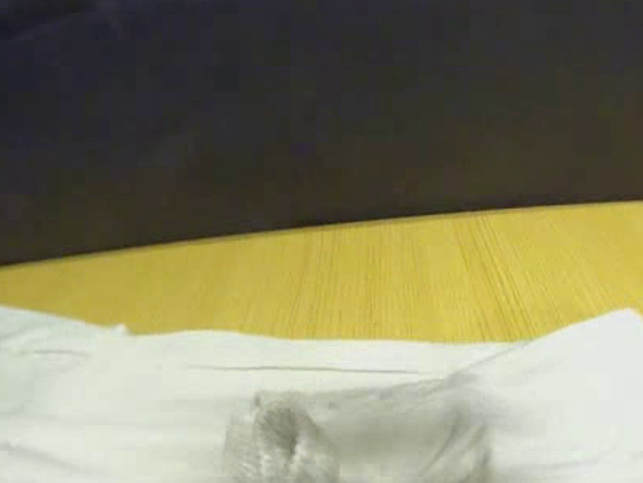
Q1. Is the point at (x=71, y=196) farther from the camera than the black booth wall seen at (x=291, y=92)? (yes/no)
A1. Yes.

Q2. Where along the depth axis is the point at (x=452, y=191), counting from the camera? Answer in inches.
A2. Somewhere near 18.2 in.

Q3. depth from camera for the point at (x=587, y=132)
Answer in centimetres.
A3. Approximately 40.2 cm.

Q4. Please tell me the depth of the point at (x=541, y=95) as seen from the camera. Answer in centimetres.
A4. 37.9 cm from the camera.

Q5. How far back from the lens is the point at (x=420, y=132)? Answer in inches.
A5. Roughly 16.2 in from the viewpoint.

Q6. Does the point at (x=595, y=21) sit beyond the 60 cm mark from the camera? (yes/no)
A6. No.

